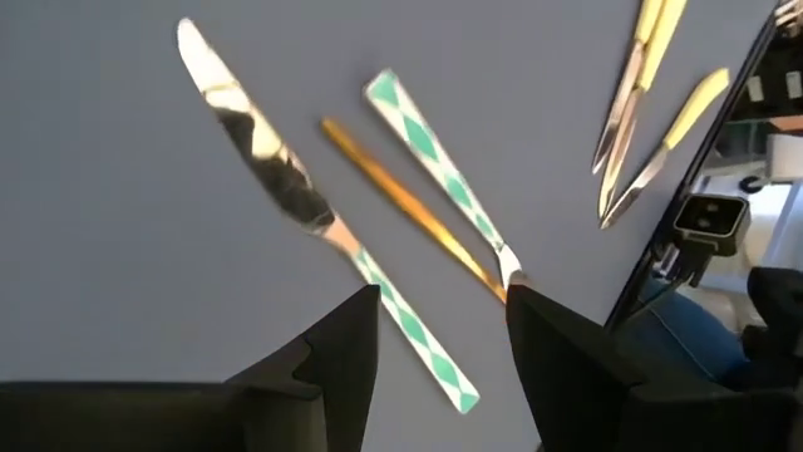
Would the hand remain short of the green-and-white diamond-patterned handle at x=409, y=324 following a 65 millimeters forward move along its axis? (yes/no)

yes

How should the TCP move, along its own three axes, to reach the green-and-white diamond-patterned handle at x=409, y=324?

8 millimeters left, 65 millimeters down and 89 millimeters forward

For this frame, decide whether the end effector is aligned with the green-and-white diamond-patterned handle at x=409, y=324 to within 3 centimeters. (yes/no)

no

